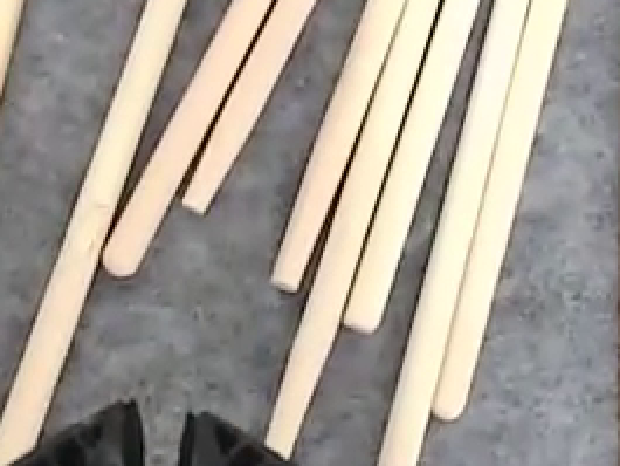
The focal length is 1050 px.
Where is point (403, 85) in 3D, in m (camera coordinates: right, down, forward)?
(0.015, -0.024, 0.173)

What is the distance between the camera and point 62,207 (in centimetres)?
15.8

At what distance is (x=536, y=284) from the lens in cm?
17.7

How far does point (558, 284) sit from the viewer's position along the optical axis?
17.8 centimetres

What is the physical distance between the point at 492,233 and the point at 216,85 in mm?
50

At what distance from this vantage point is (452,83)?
0.576 feet

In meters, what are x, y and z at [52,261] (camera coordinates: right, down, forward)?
(-0.039, 0.004, 0.157)

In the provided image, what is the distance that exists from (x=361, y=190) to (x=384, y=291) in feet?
0.053

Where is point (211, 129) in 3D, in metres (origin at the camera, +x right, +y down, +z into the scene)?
(-0.016, -0.016, 0.166)

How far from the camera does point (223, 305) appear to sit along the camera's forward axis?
0.163m

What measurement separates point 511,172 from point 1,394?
88 millimetres

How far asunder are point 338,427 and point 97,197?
51 millimetres

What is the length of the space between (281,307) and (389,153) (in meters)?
0.030

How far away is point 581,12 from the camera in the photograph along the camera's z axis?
0.189 meters

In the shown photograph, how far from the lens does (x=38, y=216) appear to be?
15.7 centimetres

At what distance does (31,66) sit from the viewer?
16.1 centimetres

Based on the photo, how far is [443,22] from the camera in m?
0.177

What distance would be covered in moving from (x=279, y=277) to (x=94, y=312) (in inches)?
1.13
